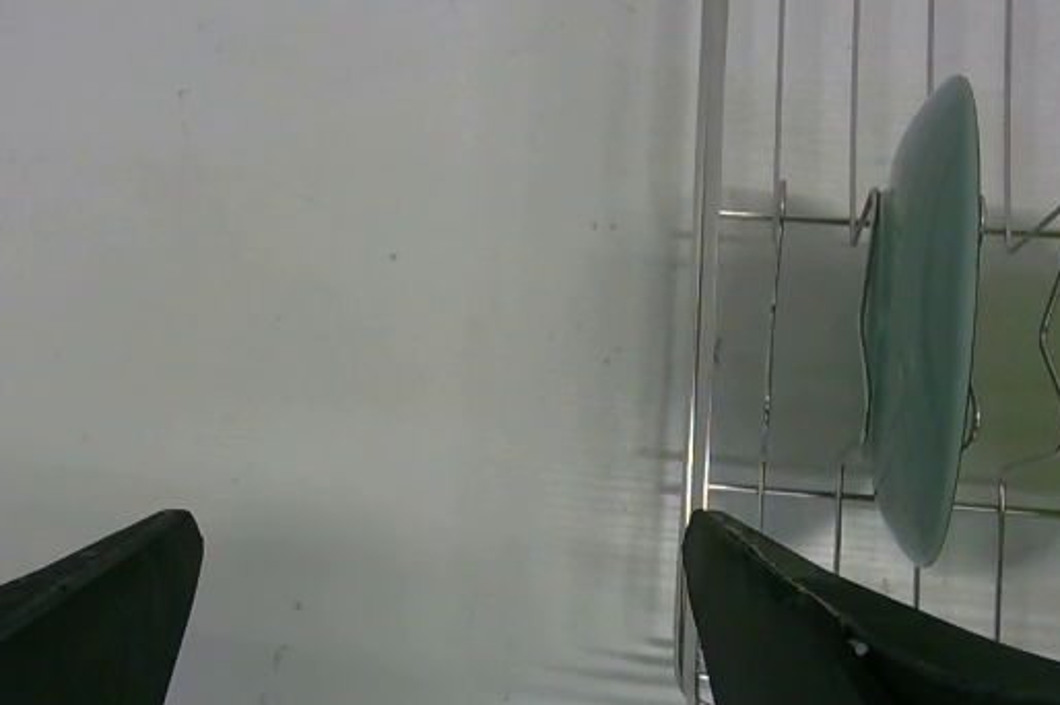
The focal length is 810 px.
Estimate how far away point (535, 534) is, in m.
0.33
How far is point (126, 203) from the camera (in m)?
0.35
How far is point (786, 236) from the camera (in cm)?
33.5
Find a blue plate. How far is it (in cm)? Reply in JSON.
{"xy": [922, 273], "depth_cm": 19.9}
